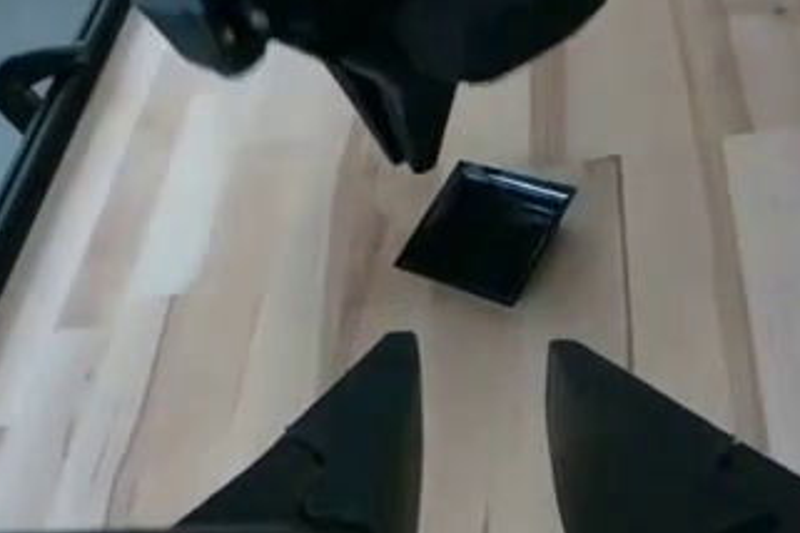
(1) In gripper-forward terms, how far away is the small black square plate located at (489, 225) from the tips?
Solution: 24.5 centimeters
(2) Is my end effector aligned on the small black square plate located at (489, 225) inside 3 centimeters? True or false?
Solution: False
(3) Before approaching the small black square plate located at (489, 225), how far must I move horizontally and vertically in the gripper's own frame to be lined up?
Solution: 2.2 centimeters to the right, 6.6 centimeters down
